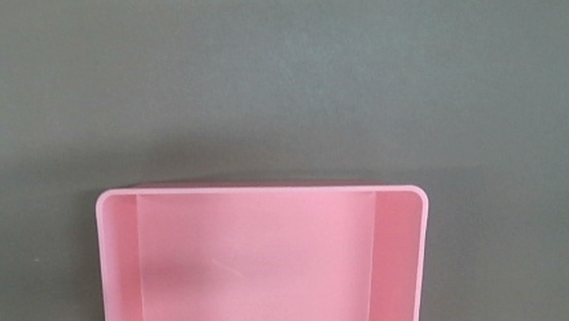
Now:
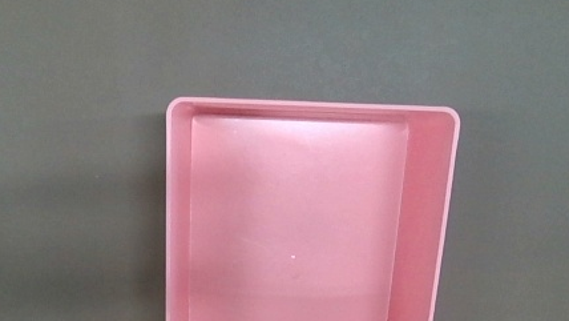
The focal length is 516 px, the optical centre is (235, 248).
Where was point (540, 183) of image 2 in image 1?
[522, 241]
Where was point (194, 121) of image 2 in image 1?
[138, 201]
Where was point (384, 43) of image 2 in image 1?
[343, 101]
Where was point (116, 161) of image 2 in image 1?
[55, 243]
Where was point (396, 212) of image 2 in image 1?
[367, 281]
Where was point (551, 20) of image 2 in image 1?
[524, 68]
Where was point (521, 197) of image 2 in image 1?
[502, 258]
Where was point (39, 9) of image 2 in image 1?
out of view
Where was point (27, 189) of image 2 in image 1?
out of view
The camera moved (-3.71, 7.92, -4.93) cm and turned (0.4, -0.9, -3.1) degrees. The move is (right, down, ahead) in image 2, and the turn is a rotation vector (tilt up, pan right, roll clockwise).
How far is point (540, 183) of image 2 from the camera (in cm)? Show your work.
Match in image 1: (522, 241)
Lens distortion: small
Corrected for the turn = (522, 241) rotated by (-0.4, 0.9, 3.1) degrees = (533, 260)
Shift in y = 260 - 183 = 77 px
Pixels from centre = 260 - 248 = 12 px
Depth = (focal length × move down - pixels from centre × move ahead) / shift = (516 × 7.92 - 12 × (-4.93)) / 77 = (4086.72 - (-59.16)) / 77 = 4145.88 / 77 = 53.8 cm
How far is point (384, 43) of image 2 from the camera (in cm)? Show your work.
Match in image 1: (343, 101)
Lens distortion: small
Corrected for the turn = (343, 101) rotated by (-0.4, 0.9, 3.1) degrees = (359, 111)
Shift in y = 111 - 43 = 68 px
Pixels from centre = 111 - 248 = -137 px
Depth = (focal length × move down - pixels from centre × move ahead) / shift = (516 × 7.92 - (-137) × (-4.93)) / 68 = (4086.72 - 675.41) / 68 = 3411.31 / 68 = 50.2 cm
